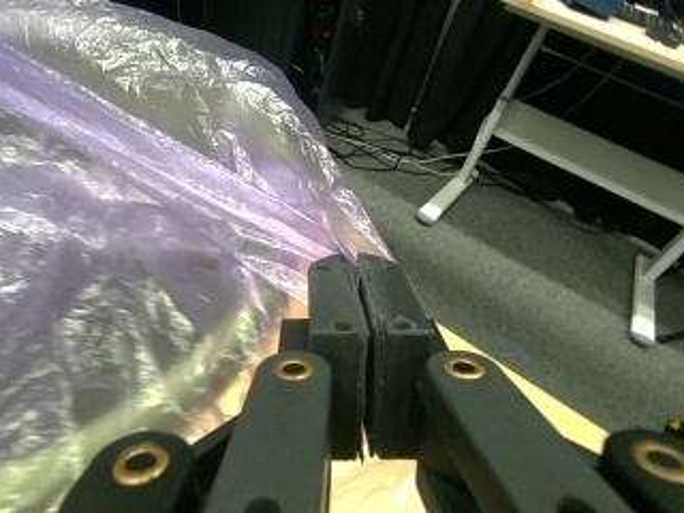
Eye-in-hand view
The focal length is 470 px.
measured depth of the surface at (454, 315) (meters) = 1.357
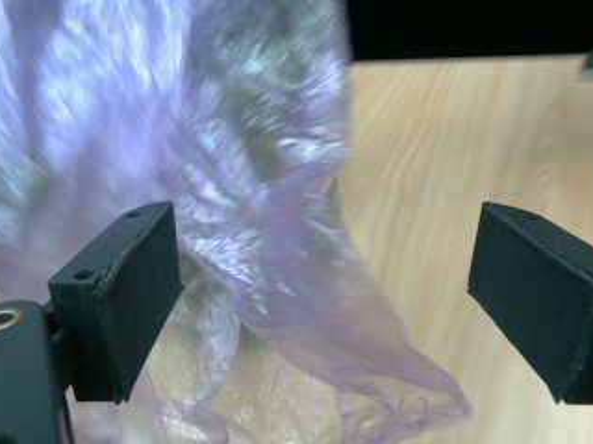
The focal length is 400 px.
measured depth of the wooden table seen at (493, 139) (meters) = 0.403
